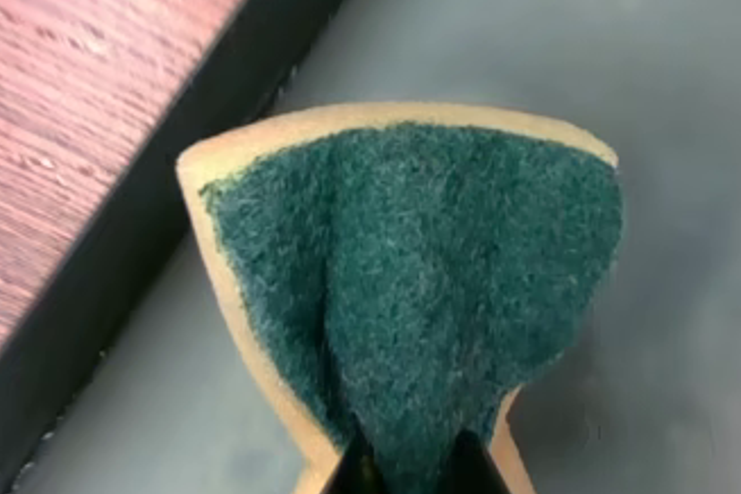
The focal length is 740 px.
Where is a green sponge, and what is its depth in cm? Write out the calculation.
Position in the image: (415, 234)
Edges: (302, 404), (614, 243)
Size in pixels = √((614 − 302)² + (404 − 243)²) = 351 px
Actual size ≈ 4.3 cm
Distance = focal length × actual size / size in pixels = 740 × 4.3 / 351 = 9.1 cm
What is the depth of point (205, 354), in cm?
16.7
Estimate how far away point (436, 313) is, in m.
0.086
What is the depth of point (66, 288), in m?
0.130
